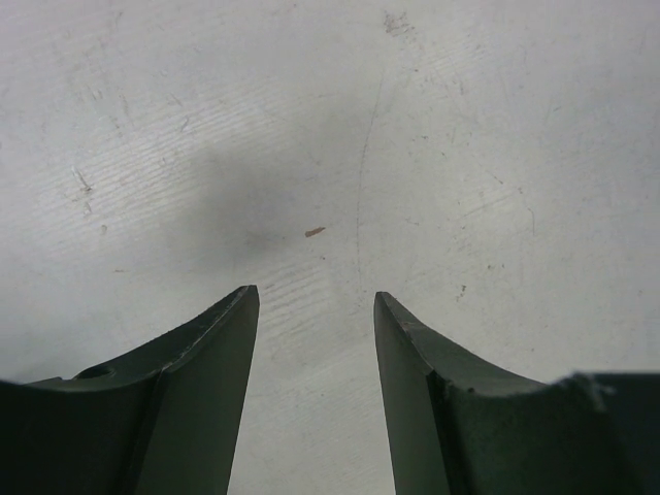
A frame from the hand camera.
**Question:** How far does the camera sit from point (340, 304)?
**Answer:** Looking through the camera, point (340, 304) is about 25.8cm away.

**Question:** How far away from the viewer does point (644, 152) sit?
**Answer:** From the look of it, point (644, 152) is 29.9cm from the camera.

**Question:** Please identify which of point (178, 33) and point (462, 220) is nearest the camera.
**Answer:** Weighing point (178, 33) against point (462, 220) for camera distance, the nearer is point (178, 33).

**Question:** Distance, point (340, 304) to point (338, 178)?
**Answer:** Straight-line distance, point (340, 304) to point (338, 178): 7.9cm.

**Question:** Compute the depth of point (213, 300) in camera coordinates.
**Answer:** The camera depth at point (213, 300) is 23.7cm.

